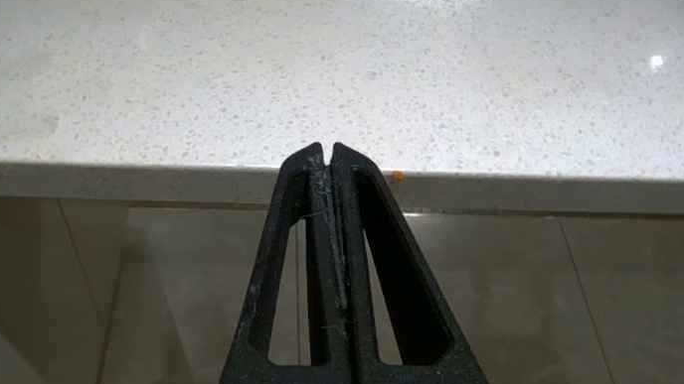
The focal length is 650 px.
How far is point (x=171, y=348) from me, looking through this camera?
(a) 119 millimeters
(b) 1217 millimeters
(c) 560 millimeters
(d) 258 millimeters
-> (b)
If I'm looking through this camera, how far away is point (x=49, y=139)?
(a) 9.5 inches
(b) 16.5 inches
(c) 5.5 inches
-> (b)
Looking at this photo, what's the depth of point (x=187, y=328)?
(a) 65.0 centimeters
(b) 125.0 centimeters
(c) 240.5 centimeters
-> (b)
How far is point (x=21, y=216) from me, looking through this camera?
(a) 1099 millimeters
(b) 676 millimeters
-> (b)
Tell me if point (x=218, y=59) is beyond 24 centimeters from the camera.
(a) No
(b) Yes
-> (b)
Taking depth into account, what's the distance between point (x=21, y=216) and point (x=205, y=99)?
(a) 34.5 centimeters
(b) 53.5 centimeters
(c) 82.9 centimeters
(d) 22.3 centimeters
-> (a)
